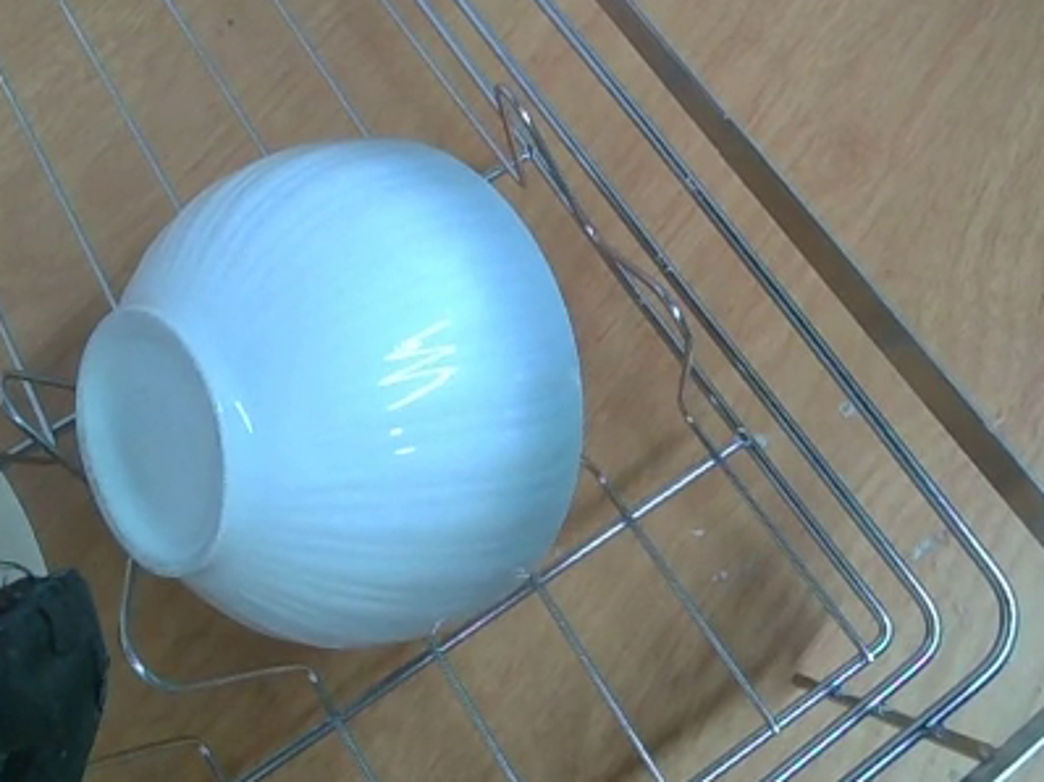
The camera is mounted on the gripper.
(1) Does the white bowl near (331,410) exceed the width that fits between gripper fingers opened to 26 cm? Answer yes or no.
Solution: No.
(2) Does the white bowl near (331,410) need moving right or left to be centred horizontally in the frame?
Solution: Right.
